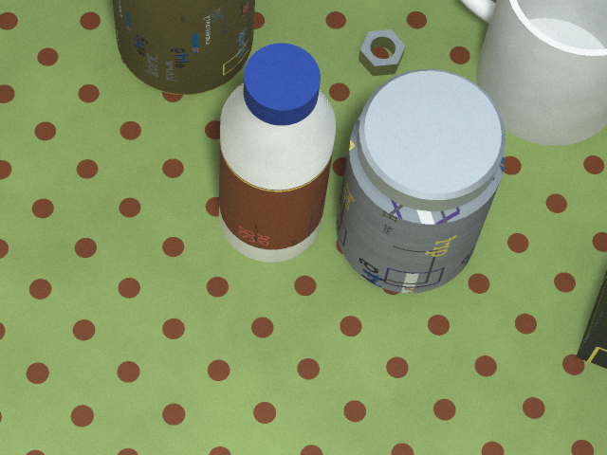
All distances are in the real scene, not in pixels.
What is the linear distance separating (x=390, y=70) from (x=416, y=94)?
0.120 metres

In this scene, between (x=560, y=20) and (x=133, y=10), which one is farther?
(x=560, y=20)

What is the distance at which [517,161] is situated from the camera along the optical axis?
780mm

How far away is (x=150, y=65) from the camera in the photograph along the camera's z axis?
76.1cm

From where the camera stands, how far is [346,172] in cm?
69.7

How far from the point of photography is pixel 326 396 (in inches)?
28.65

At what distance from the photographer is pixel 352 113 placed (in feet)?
2.576

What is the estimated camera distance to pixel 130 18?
0.733m

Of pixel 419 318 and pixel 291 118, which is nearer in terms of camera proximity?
pixel 291 118

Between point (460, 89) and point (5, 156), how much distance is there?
0.225m

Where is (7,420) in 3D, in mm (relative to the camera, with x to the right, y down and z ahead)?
(-130, 84, 716)

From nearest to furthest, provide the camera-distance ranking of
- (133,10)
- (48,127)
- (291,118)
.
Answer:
(291,118), (133,10), (48,127)

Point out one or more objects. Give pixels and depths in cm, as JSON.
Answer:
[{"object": "bottle", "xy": [275, 155], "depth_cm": 66.0}, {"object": "nut", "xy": [384, 42], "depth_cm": 79.6}]

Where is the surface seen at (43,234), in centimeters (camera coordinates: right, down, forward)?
(-12.0, 0.3, 75.2)

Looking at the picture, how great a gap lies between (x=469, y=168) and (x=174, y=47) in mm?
158

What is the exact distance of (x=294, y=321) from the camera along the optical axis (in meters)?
0.741

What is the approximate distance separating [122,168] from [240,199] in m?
0.090

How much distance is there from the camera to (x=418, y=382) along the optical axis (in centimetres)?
73.3
